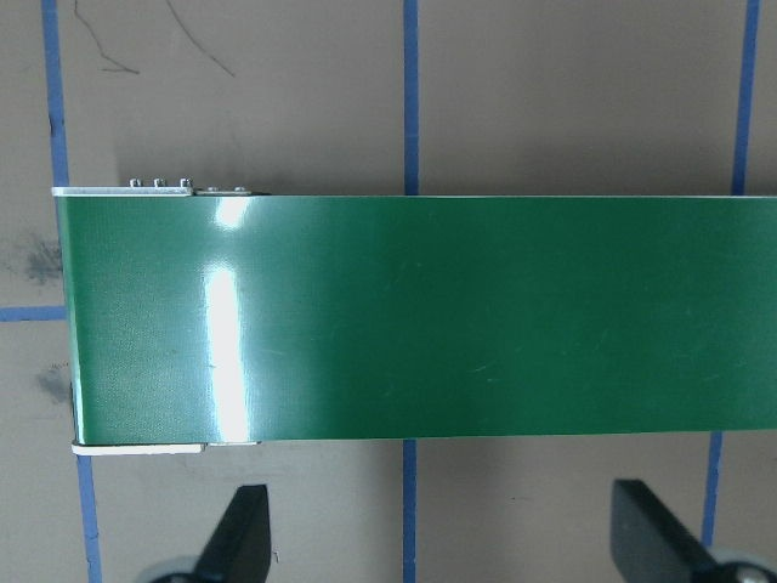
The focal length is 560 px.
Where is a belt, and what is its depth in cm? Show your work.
Position in the image: (425, 317)
Edges: (415, 196), (419, 437)
Size in the image = sqrt((419 - 415)**2 + (437 - 196)**2) = 241 px
Physical size ~ 15.0 cm
Depth = focal length * physical size / size in the image = 560 * 15.0 / 241 = 34.9 cm
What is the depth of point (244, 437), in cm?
34.8
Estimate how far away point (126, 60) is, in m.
0.381
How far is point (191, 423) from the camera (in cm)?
34.6
